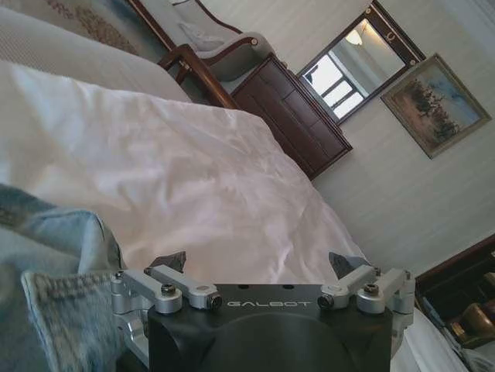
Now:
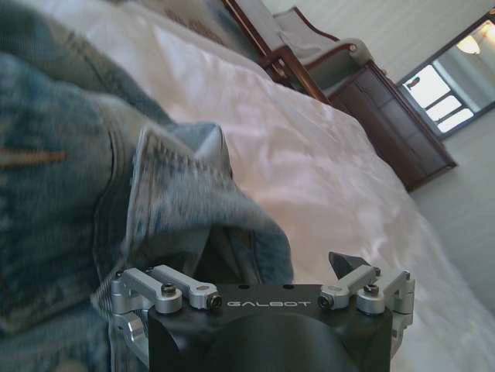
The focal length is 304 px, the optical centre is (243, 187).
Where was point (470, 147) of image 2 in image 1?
[361, 130]
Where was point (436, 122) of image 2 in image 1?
[332, 108]
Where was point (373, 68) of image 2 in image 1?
[274, 61]
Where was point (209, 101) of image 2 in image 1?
[92, 149]
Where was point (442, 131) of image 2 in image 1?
[338, 116]
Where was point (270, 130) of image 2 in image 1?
[168, 164]
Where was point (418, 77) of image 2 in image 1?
[316, 65]
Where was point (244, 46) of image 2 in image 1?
[145, 37]
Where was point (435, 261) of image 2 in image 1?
[338, 248]
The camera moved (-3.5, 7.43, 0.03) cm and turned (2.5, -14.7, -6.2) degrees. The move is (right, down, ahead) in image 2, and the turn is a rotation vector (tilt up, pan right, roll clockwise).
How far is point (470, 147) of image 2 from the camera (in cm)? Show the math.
Match in image 1: (361, 130)
Lens distortion: small
Without the rotation = (361, 130) rotated by (-2.5, 14.7, 6.2) degrees = (468, 156)
Disparity in y = 156 − 147 = 9 px, too small to triangulate
Depth ≈ 263.9 cm
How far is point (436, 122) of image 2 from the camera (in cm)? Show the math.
Match in image 1: (332, 108)
Lens distortion: small
Without the rotation = (332, 108) rotated by (-2.5, 14.7, 6.2) degrees = (433, 129)
Disparity in y = 129 − 122 = 7 px, too small to triangulate
Depth ≈ 272.7 cm
